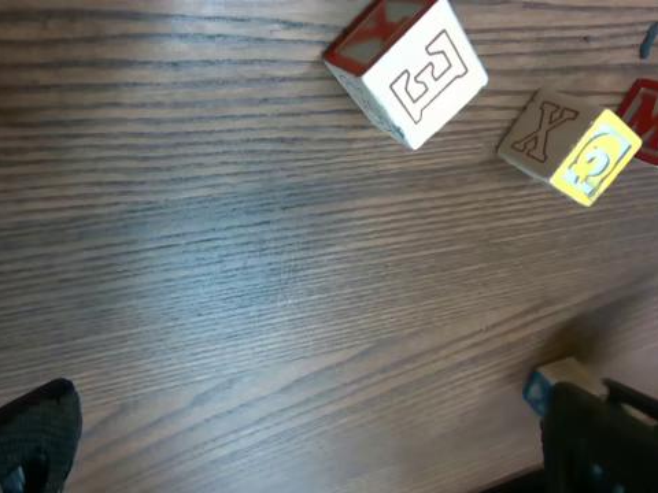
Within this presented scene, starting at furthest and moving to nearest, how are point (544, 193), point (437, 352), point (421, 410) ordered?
point (421, 410) > point (437, 352) > point (544, 193)

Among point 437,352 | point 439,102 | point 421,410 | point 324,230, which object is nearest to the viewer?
point 439,102

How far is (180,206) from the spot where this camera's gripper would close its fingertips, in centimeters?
8.3

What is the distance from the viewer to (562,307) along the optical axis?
0.264m

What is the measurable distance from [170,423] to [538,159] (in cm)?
19.1

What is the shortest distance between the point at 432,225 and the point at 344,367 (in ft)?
0.276

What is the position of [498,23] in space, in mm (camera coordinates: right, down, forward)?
(58, -77, 155)

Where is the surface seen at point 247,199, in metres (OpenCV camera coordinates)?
(-0.029, -0.017, 0.156)

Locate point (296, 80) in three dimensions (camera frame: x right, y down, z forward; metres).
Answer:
(-0.010, -0.053, 0.140)

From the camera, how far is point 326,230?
0.175 meters

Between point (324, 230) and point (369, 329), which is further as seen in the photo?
point (369, 329)

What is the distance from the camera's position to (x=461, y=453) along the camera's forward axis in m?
0.320

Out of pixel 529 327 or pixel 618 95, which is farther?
pixel 529 327

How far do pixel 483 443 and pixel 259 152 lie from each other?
0.915ft

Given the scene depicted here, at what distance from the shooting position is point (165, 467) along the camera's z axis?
215 millimetres

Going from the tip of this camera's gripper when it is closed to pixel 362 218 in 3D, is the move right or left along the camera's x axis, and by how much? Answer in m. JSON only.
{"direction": "right", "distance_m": 0.019}

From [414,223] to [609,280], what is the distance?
151 mm

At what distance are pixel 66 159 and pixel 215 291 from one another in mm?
70

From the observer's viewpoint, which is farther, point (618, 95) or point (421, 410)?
point (421, 410)

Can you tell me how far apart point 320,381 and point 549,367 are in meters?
0.162

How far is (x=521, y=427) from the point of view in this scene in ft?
1.087

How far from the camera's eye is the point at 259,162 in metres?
0.150

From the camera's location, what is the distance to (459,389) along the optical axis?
273mm

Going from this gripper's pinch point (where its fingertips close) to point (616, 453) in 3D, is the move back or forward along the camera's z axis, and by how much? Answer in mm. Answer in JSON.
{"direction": "back", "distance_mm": 20}

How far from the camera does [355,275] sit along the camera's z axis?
19.3 centimetres

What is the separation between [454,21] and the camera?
0.118 m

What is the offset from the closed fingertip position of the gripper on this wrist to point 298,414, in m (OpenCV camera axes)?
(-0.010, 0.053, 0.135)
